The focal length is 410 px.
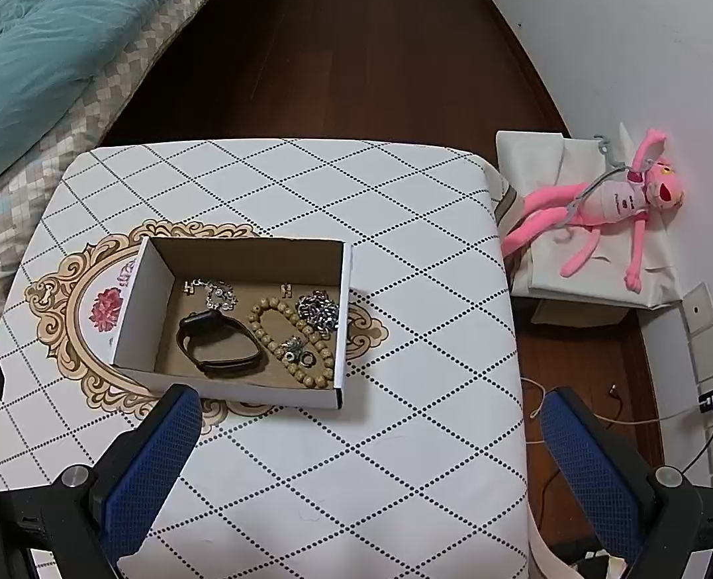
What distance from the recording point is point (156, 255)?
1.100ft

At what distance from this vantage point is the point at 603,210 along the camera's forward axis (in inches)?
27.28

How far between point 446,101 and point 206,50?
3.192 ft

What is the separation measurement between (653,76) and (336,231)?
0.790m

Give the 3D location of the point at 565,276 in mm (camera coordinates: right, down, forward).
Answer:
(376, -20, 670)

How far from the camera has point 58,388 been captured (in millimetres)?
319

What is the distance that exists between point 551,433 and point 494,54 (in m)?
1.712

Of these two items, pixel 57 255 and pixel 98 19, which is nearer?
pixel 57 255

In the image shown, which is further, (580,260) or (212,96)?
(212,96)

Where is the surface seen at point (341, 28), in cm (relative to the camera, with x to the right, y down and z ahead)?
(-7.2, -107.9, 144.2)

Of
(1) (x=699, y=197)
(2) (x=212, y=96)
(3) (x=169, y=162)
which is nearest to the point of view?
(3) (x=169, y=162)

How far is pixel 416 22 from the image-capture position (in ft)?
4.892

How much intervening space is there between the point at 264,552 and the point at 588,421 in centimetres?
28.6

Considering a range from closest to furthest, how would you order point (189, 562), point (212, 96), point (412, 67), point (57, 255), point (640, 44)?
point (189, 562) → point (57, 255) → point (640, 44) → point (212, 96) → point (412, 67)

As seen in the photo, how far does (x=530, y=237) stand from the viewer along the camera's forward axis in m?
0.704

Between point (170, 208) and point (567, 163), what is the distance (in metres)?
0.798

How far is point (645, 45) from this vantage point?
610 millimetres

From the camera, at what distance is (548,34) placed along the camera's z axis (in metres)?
1.066

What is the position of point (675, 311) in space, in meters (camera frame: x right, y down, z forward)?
(0.630, 0.053, 0.628)

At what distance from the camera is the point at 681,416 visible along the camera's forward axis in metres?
0.580

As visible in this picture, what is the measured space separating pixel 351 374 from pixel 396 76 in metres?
1.244

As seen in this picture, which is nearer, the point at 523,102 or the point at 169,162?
the point at 169,162

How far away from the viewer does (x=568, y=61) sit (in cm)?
97.5
